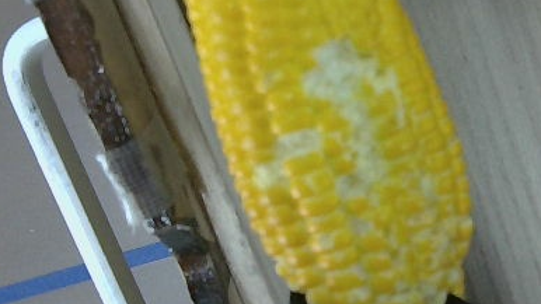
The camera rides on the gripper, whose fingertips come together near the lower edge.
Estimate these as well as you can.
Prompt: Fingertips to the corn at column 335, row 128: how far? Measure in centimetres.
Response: 6.1cm away.

